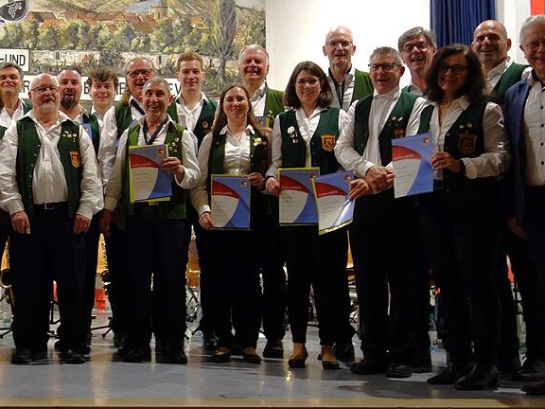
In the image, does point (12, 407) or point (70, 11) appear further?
point (70, 11)

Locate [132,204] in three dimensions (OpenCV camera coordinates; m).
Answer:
(-0.77, 0.00, 4.36)

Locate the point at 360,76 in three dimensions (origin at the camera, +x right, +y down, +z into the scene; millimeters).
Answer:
(524, -768, 4718)

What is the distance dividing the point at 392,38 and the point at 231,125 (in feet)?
18.8

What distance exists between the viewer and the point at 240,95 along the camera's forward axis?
4378 millimetres

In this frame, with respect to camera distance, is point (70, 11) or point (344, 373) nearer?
point (344, 373)

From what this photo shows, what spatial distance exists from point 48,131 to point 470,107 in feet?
7.65

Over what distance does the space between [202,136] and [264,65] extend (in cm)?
58

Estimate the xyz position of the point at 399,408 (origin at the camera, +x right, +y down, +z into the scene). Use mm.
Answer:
(472, 756, 2921)

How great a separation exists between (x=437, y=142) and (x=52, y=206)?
213 centimetres

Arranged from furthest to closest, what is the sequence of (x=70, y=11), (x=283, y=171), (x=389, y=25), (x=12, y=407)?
(x=70, y=11)
(x=389, y=25)
(x=283, y=171)
(x=12, y=407)

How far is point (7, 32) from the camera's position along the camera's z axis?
11602 mm

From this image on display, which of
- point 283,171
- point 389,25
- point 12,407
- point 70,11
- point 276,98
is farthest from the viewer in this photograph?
point 70,11

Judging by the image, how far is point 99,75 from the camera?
5.37 m

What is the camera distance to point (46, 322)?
14.9ft

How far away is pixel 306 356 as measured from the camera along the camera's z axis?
4.12 metres

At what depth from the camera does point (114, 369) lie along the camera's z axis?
4003mm

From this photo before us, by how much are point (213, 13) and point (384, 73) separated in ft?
28.2

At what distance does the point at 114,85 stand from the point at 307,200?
2.05 metres

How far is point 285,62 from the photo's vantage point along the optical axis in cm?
1181

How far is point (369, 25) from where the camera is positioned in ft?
33.0

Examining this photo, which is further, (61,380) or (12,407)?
(61,380)

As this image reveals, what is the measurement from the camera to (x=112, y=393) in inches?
126
